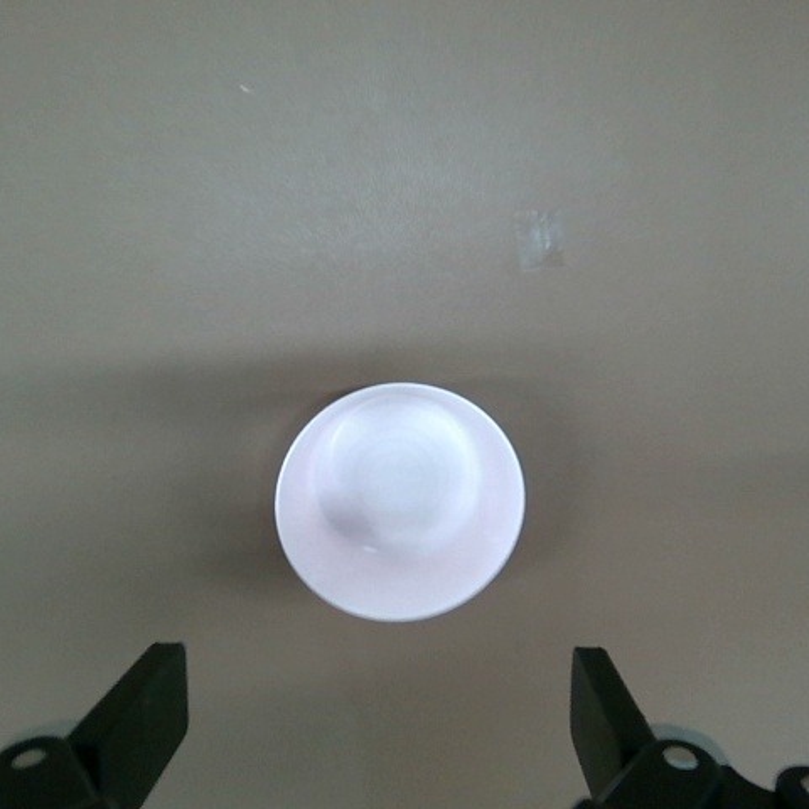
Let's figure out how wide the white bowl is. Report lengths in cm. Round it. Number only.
13
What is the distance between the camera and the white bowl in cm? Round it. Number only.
36
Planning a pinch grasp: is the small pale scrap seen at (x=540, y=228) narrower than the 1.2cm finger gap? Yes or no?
no
